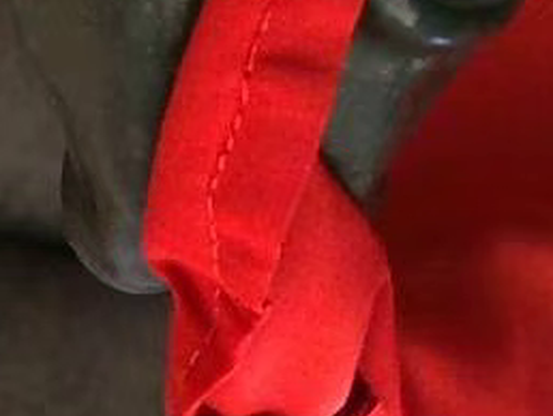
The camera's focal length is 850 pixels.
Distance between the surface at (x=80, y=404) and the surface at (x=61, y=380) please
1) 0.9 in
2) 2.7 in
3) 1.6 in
1)
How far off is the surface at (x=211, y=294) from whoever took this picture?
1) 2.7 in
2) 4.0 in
1)
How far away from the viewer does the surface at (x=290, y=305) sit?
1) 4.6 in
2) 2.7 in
2)
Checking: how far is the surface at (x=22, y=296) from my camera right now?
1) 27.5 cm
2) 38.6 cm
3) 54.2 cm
3)
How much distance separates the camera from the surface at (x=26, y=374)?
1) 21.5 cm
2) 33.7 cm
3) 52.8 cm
3)
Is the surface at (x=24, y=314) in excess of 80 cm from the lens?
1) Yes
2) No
2)
